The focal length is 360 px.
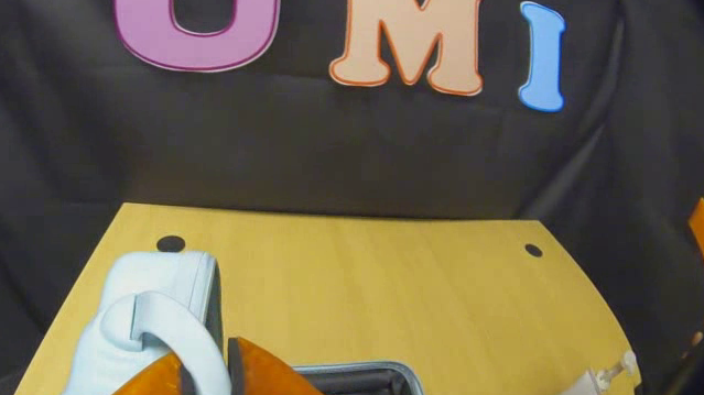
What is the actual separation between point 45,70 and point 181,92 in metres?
0.269

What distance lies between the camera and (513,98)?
28.09 inches

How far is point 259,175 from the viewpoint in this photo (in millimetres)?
665

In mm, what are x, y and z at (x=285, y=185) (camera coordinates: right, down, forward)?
(-131, -27, 695)

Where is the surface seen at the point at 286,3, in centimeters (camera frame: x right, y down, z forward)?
(-7.4, -34.7, 47.8)

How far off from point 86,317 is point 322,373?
0.349 meters

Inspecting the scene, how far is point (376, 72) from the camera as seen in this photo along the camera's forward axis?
591mm

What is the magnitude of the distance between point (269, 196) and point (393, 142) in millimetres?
280

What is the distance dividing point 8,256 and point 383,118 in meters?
0.941

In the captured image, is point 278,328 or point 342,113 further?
point 342,113

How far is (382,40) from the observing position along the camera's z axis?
56.0cm

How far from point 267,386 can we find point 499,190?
87.4 cm

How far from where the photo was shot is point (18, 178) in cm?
48.9

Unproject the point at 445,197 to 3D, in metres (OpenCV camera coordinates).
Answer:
(0.226, 0.000, 0.821)

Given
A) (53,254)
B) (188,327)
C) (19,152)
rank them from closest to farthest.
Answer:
(188,327)
(19,152)
(53,254)

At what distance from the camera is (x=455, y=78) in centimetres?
64.5

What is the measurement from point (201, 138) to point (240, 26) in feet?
0.789

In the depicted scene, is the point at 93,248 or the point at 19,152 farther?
the point at 93,248

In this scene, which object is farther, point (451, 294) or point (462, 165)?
point (462, 165)

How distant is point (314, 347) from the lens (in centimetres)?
46.2

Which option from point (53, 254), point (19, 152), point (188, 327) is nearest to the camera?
point (188, 327)

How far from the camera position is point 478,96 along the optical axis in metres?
0.682

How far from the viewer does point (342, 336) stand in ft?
1.610
